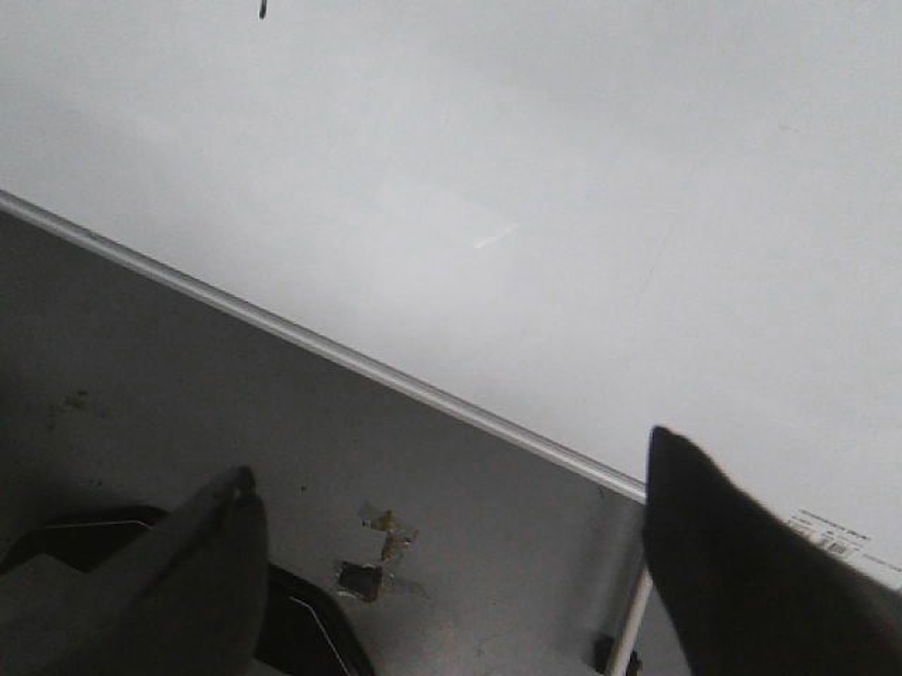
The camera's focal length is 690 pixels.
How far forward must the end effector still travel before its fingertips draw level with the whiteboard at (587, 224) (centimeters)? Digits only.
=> 26.7
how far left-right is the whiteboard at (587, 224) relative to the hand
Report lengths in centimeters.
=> 7.0 to the right
